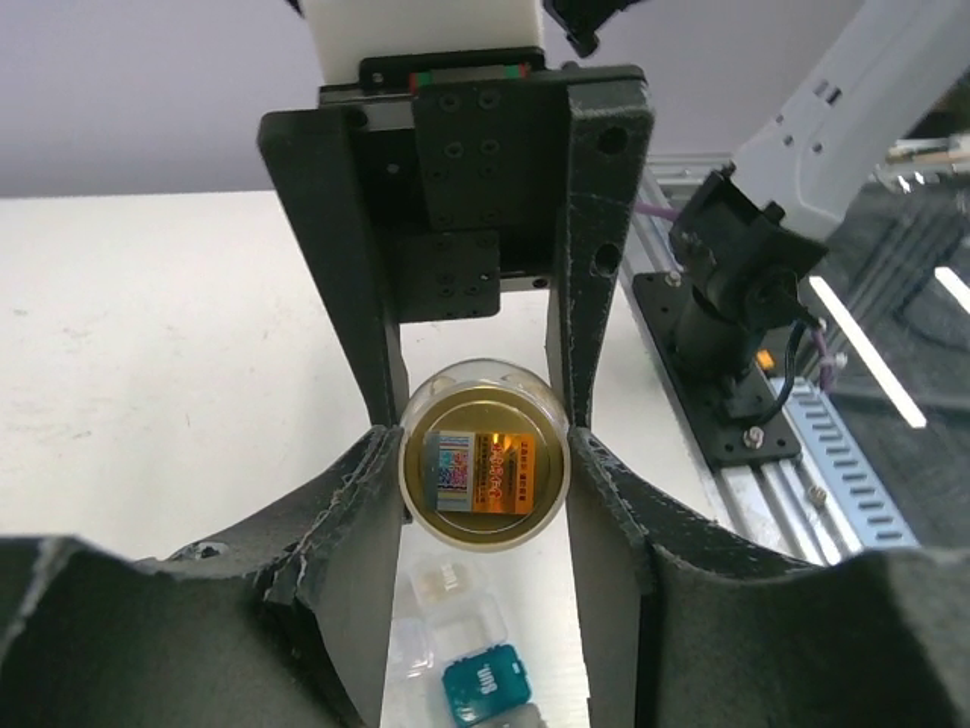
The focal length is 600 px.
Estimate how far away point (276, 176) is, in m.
0.149
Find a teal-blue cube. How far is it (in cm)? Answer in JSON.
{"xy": [487, 683], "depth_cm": 29.0}
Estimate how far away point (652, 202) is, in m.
0.619
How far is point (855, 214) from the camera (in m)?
0.630
